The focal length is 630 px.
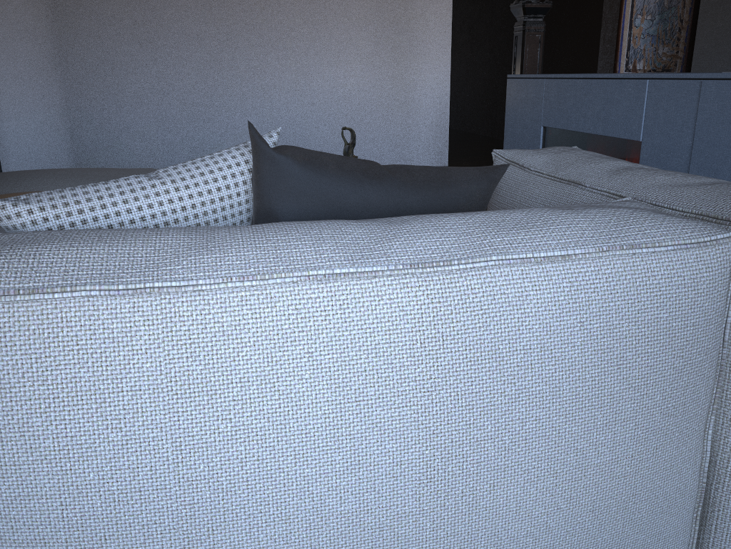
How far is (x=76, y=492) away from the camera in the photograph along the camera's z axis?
2.32 feet

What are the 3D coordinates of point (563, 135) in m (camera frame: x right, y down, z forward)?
(1.03, -0.74, 3.28)

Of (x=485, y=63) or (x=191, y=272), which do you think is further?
(x=485, y=63)

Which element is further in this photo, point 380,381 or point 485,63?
point 485,63

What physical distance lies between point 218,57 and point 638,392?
527 centimetres

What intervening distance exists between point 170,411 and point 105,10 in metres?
5.35

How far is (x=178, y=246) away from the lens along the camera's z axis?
78 cm

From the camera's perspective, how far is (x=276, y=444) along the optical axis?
74 centimetres

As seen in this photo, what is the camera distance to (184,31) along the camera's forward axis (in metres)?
5.31

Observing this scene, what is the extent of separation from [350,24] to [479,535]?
5.40 m

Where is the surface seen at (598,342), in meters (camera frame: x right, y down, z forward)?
(0.30, 0.08, 0.82)

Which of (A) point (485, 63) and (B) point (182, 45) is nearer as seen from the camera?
(B) point (182, 45)

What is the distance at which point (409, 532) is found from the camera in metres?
0.80

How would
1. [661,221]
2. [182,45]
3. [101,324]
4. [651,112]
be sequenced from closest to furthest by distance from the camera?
[101,324] → [661,221] → [651,112] → [182,45]

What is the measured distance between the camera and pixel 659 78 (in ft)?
8.27

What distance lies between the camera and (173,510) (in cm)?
73

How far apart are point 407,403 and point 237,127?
5226mm

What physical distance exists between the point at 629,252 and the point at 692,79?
189 centimetres

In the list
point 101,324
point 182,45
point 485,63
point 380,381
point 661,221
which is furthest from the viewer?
point 485,63

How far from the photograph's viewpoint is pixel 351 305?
2.45 ft

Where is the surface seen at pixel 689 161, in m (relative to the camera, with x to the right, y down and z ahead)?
(1.22, -0.44, 2.38)

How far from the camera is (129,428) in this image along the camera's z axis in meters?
0.70

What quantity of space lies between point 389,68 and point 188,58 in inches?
69.5
